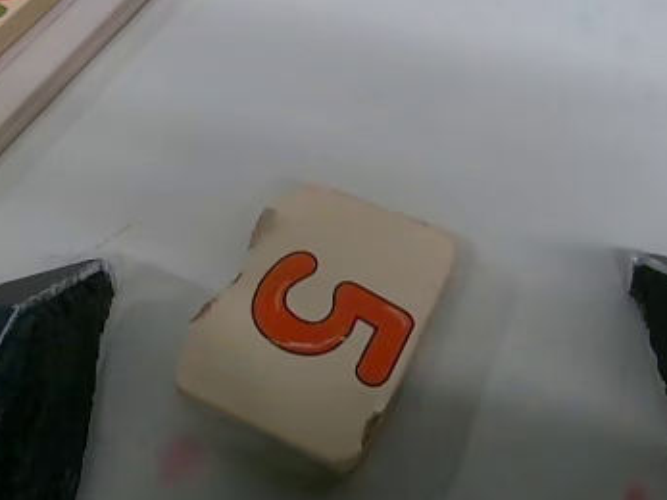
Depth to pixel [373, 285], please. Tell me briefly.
10.0 cm from the camera.
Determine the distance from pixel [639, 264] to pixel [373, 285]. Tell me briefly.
Somewhere around 3.5 cm.
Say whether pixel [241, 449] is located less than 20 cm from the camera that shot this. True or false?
true
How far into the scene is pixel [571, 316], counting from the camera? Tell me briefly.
Depth: 10.1 cm.
